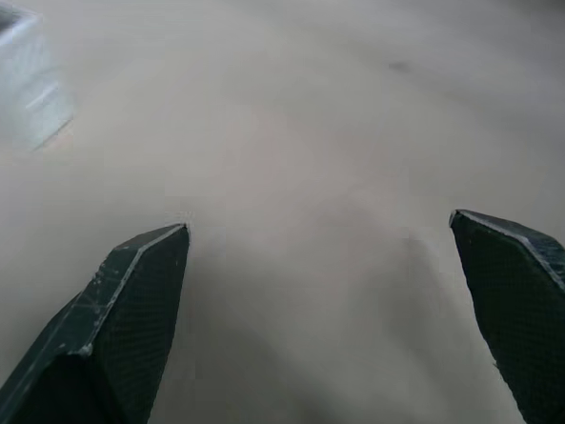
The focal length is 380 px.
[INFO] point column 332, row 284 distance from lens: 10 centimeters
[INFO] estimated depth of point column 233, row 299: 10 centimeters
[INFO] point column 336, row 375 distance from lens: 9 centimeters
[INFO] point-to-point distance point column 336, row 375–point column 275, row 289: 3 centimeters
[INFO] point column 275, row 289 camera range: 10 centimeters
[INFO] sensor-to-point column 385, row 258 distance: 11 centimeters
